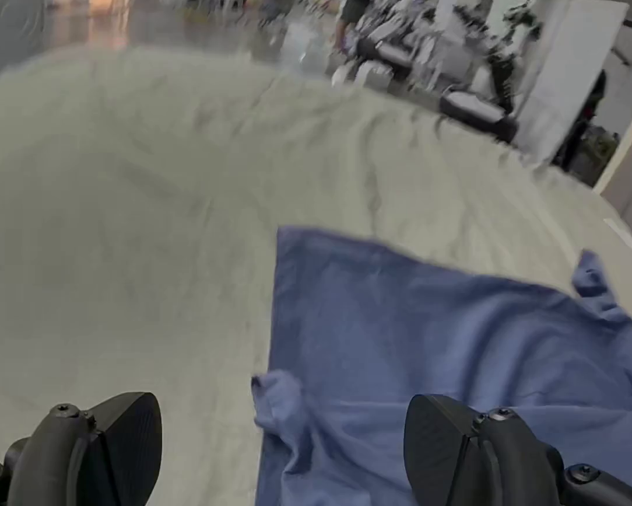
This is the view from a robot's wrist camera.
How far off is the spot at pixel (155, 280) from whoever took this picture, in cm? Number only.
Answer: 23.6
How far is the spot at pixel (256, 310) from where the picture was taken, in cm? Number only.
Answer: 24.6
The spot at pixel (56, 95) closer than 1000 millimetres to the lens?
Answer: Yes.
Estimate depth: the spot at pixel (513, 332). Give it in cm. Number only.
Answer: 30.9
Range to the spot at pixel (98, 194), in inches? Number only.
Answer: 11.1
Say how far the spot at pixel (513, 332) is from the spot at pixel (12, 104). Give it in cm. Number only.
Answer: 80.7
